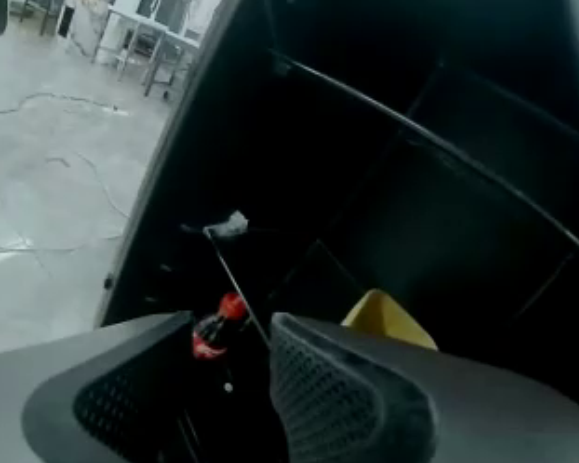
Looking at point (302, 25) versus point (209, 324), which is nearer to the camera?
point (302, 25)

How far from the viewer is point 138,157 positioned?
1586 millimetres

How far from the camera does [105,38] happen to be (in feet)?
8.215

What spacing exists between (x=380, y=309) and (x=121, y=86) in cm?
318.0

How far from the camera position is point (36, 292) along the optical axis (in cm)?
67.6

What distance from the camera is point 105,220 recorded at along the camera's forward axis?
42.13 inches

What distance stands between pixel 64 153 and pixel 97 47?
8.378ft

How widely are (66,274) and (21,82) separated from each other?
191.6 centimetres

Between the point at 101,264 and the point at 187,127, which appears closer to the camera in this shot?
the point at 187,127

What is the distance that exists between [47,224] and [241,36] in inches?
45.10

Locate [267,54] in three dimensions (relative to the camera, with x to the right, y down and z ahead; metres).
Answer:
(-0.013, -0.143, 0.201)

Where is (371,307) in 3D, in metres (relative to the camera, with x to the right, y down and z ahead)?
(0.091, 0.084, 0.315)

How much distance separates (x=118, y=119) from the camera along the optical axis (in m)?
1.808

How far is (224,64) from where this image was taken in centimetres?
18.9

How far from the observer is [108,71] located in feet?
8.269

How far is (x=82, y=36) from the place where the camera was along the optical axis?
2.396 metres

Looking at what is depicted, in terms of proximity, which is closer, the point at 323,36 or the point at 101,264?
the point at 323,36

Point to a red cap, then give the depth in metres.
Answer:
[228,309], 0.320 metres
